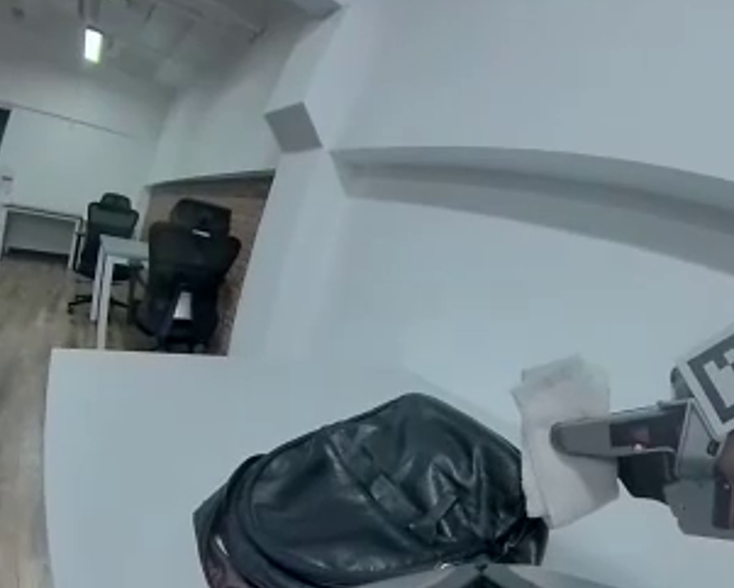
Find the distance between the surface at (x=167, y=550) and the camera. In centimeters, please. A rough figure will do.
29 centimeters

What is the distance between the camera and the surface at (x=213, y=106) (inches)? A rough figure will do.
144 inches

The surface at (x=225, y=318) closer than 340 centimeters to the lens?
yep

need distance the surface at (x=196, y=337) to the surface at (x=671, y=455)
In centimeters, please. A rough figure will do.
250 centimeters

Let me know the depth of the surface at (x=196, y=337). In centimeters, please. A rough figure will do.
233 centimeters

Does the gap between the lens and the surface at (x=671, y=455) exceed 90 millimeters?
yep

